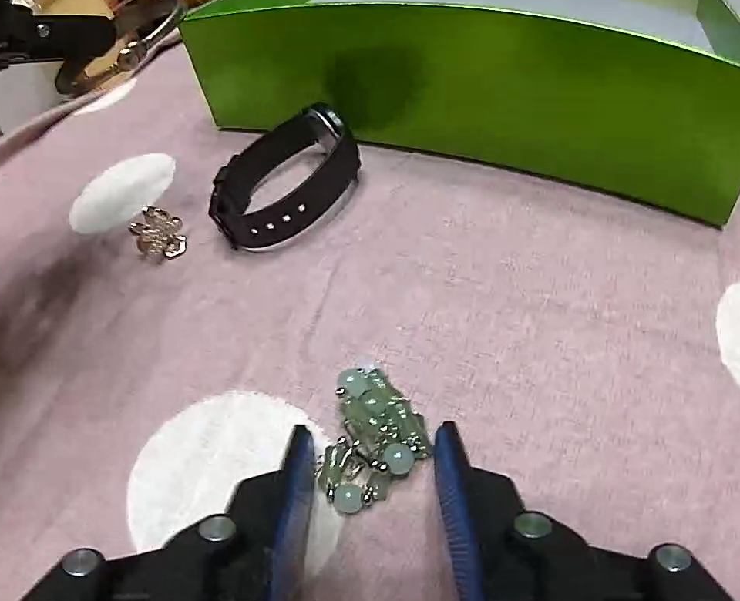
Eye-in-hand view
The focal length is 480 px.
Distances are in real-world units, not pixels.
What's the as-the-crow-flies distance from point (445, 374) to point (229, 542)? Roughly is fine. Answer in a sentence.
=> I get 86 millimeters.
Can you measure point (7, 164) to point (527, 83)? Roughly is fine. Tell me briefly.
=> Best guess: 408 millimeters.
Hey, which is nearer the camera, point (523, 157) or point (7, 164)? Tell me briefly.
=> Going with point (523, 157).
